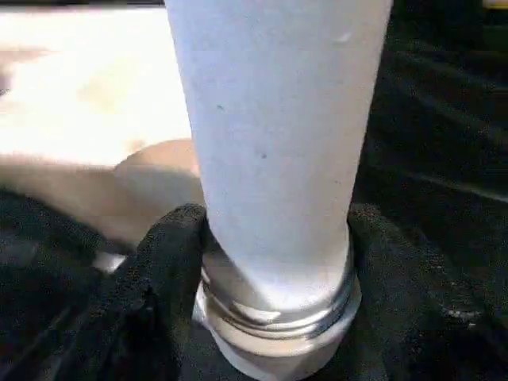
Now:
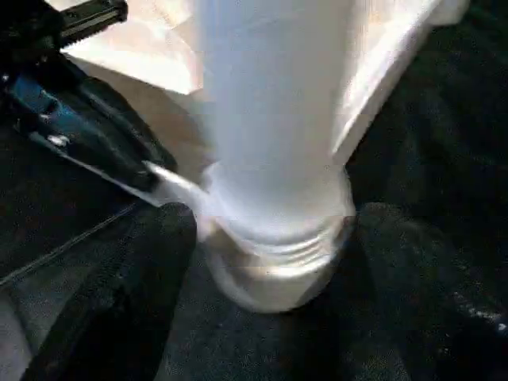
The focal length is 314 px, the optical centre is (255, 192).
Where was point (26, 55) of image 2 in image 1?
out of view
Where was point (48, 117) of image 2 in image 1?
out of view
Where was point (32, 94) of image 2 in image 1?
out of view
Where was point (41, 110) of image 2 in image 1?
out of view
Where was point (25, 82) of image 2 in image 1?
out of view
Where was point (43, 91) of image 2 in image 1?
out of view
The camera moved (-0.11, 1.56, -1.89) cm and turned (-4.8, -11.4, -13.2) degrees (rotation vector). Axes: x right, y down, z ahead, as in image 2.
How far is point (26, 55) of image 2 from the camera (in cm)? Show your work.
Same point in image 1: out of view, so can't triangulate
Estimated depth ~ 14.1 cm
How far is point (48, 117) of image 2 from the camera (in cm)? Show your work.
Same point in image 1: out of view, so can't triangulate
Estimated depth ~ 15.0 cm
